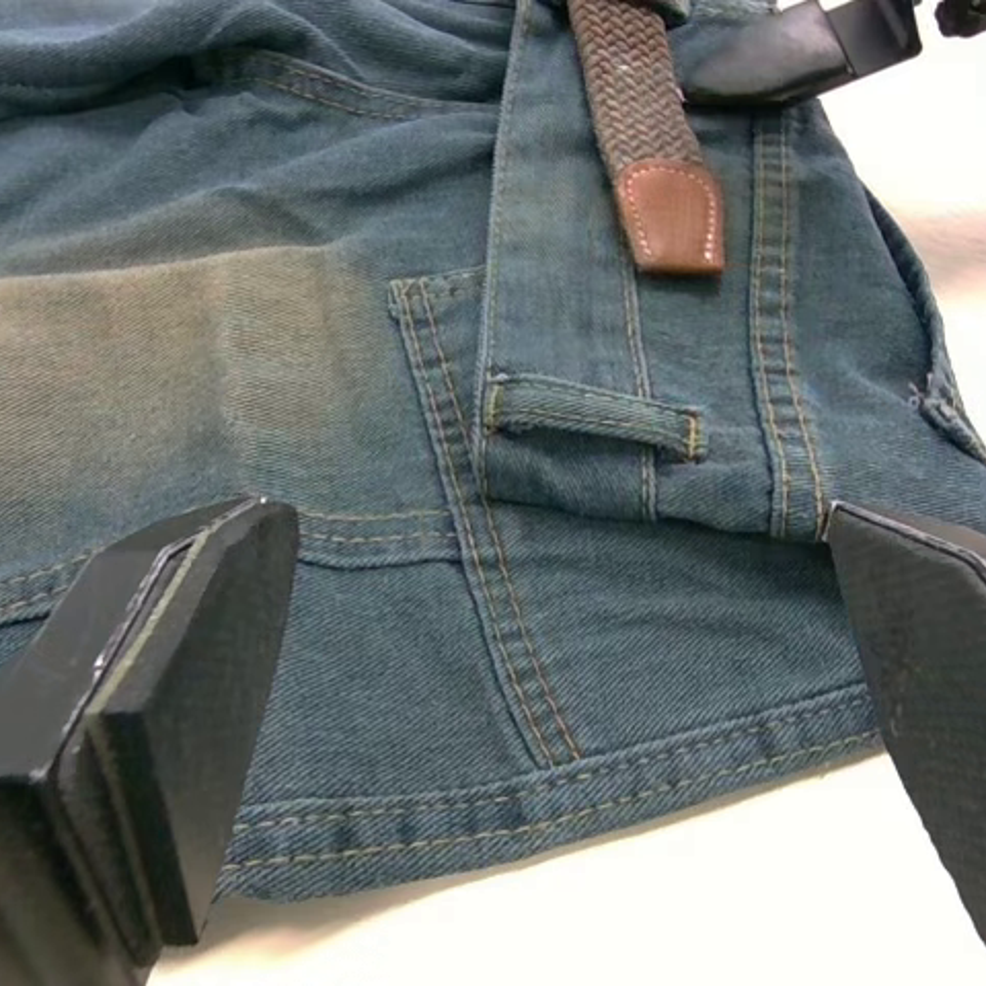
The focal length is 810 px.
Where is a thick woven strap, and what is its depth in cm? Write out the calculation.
Position in the image: (668, 194)
Edges: (600, 149), (686, 123)
Span in pixels = √((686 − 600)² + (149 − 123)²) = 90 px
Actual span ≈ 2.9 cm
Distance from the camera = focal length × actual span ÷ span in pixels = 810 × 2.9 ÷ 90 = 26.1 cm
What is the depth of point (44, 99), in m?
0.277
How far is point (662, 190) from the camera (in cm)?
24.8
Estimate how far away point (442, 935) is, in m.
0.181
